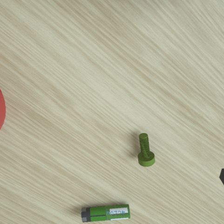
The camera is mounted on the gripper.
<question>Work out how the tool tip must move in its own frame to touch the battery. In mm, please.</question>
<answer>right by 16; down by 146; forward by 108</answer>
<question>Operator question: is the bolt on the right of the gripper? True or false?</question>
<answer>True</answer>
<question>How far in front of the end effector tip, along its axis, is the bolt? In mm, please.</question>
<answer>107</answer>
